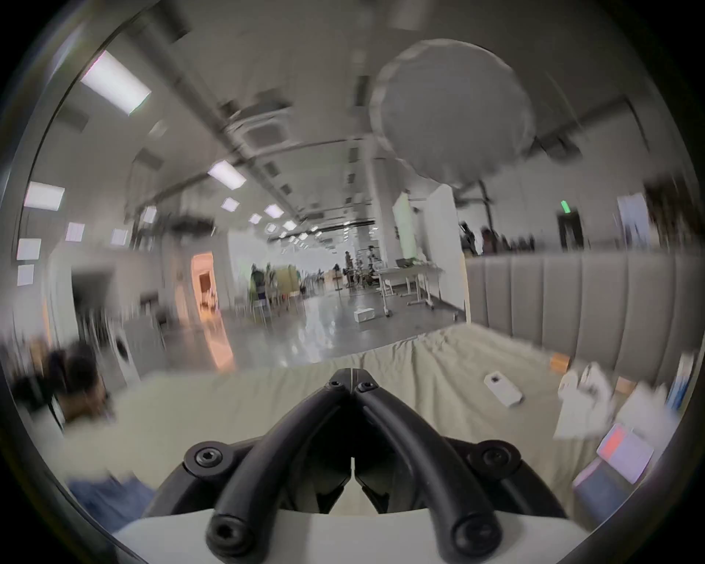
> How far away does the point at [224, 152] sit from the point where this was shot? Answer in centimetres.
301.2 centimetres
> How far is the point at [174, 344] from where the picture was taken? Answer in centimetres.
389.5 centimetres
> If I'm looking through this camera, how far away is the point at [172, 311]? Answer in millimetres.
5290 millimetres
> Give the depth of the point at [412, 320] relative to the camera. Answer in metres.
2.907 metres
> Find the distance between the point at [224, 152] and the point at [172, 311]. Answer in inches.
219.0 inches
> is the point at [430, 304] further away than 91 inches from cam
yes
